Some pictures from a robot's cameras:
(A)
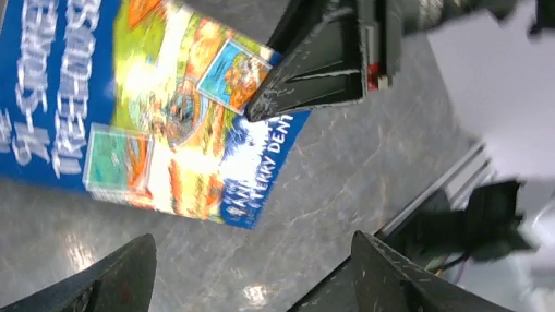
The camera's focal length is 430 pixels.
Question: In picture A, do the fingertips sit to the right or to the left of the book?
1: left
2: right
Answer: 2

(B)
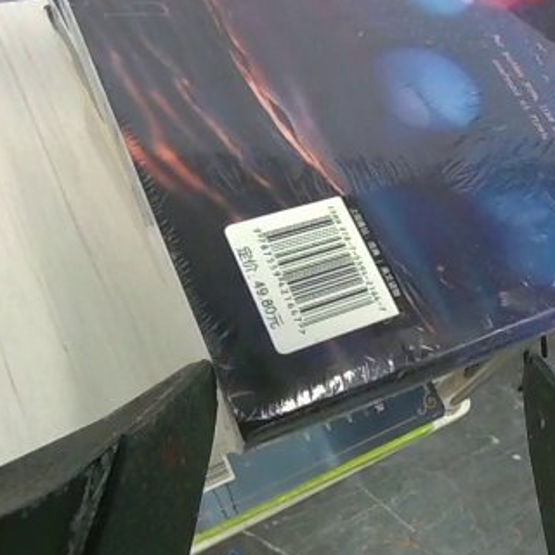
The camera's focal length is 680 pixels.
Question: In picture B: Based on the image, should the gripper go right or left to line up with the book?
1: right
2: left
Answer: 1

